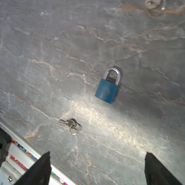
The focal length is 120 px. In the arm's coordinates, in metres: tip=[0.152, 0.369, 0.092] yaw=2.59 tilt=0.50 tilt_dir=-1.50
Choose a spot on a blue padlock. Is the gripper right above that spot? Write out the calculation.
Blue padlock: pixel (107, 90)
Spot straight below the gripper: (113, 124)
Error right in the image ≈ -0.007 m
Error up in the image ≈ 0.045 m
Image right, in the arm's axes = (cos(yaw), sin(yaw)) = (cos(2.59), sin(2.59)) = (-0.852, 0.524)
Image up, in the arm's axes = (-sin(yaw), cos(yaw)) = (-0.524, -0.852)
Move = error right × image right + error up × image up = -0.007 × (-0.852, 0.524) + 0.045 × (-0.524, -0.852) = (-0.018, -0.042) m
Goal = tip + move = (0.152, 0.369) + (-0.018, -0.042) = (0.134, 0.327) m
Length of the move = √((-0.018)² + (-0.042)²) = 0.046 m
Lined up (within 0.02 m)? 0.046 ≥ 0.02, so no
